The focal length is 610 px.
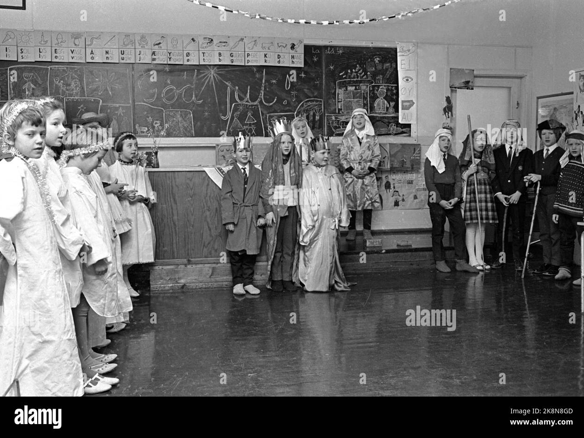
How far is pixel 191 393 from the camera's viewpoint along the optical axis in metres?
3.26

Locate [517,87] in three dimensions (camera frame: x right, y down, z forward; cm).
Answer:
(322, -187, 871)

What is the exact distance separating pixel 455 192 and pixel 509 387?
157 inches

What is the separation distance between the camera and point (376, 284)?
20.6ft

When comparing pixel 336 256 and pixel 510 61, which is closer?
pixel 336 256

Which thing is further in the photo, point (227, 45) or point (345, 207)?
point (227, 45)

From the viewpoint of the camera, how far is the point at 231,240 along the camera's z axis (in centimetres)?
597

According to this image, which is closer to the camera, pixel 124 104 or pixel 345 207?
pixel 345 207

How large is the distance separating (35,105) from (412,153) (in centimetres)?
606

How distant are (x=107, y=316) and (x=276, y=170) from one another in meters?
2.84

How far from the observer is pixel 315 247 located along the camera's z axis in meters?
6.07

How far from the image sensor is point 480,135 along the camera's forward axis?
7146mm

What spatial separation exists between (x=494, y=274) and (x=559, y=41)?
3669mm

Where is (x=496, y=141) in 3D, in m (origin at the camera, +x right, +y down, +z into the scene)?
(2.48, -0.93, 7.38)

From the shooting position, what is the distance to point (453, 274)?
22.0 ft

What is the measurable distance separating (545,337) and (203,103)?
4.96 meters

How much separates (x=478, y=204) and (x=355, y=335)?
322 cm

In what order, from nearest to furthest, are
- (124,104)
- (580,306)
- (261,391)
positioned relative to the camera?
(261,391)
(580,306)
(124,104)

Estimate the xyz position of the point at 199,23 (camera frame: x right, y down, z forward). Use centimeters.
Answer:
(-115, -243, 758)

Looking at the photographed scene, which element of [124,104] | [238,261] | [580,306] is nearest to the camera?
[580,306]

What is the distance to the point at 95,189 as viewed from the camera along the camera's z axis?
409 cm

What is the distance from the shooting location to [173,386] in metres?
3.38

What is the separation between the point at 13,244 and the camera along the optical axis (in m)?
2.74
